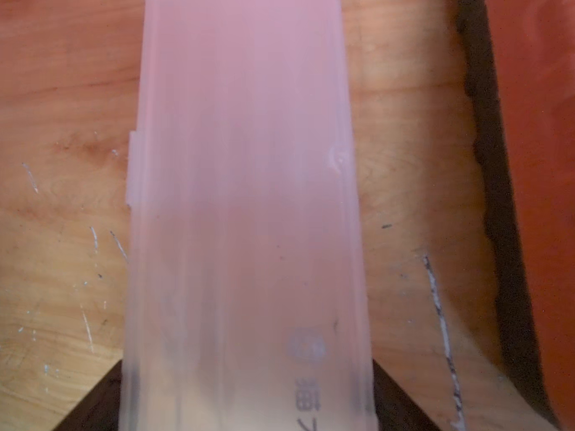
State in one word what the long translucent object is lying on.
Table
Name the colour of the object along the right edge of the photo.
Orange-red
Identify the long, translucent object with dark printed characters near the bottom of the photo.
It is a plastic case.
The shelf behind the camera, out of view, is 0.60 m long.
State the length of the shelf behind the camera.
The shelf is 0.60 m long.
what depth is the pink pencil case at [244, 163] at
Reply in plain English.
The pink pencil case at [244, 163] sits about 100 mm away.
